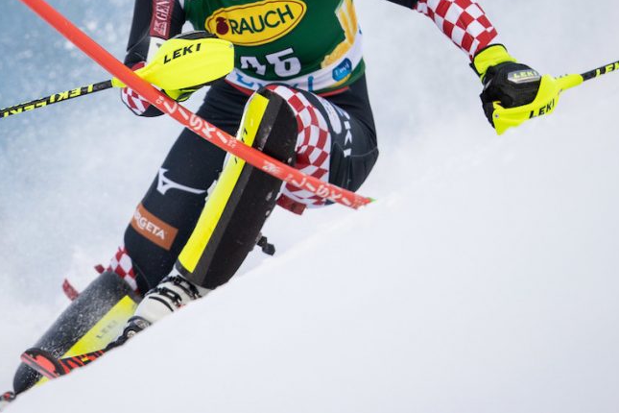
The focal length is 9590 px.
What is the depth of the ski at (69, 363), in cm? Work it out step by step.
Edge pixels: (21, 355), (101, 355)
Actual size ≈ 16.8 cm
Size in pixels = 101 - 21 = 80 px
Depth = focal length × actual size / size in pixels = 9590 × 16.8 / 80 = 2013.9 cm
